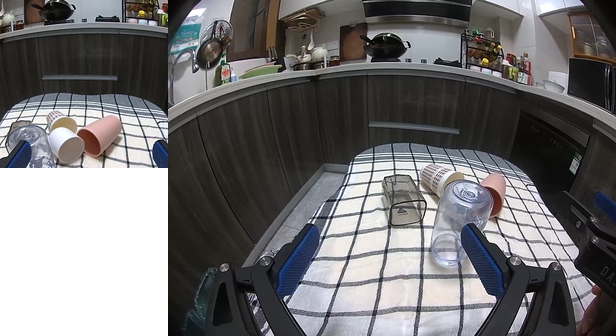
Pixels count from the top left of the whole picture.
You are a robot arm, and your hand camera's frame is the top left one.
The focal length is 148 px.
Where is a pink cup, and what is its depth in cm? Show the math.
Location: (99, 135)
Endpoints: (94, 121), (108, 147)
Apparent size = √((108 - 94)² + (147 - 121)²) = 30 px
Real size ≈ 6.6 cm
Distance from the camera = focal length · real size / apparent size = 148 · 6.6 / 30 = 32.6 cm
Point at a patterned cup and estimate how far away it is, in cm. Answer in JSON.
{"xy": [59, 121], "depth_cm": 35.4}
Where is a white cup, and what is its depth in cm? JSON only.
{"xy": [67, 145], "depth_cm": 29.0}
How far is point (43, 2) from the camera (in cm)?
131.6
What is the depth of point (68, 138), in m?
0.29
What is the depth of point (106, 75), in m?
1.07
